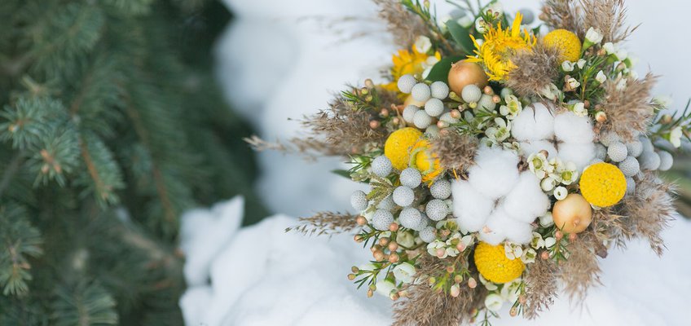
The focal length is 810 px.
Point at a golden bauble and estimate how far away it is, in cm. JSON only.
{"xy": [572, 213], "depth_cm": 51.1}
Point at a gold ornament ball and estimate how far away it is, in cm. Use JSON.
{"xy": [466, 76], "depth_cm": 53.6}
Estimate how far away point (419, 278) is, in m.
0.54
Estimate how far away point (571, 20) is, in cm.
54.5
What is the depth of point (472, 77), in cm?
53.7
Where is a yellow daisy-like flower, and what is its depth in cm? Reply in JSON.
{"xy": [501, 48], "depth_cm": 52.4}
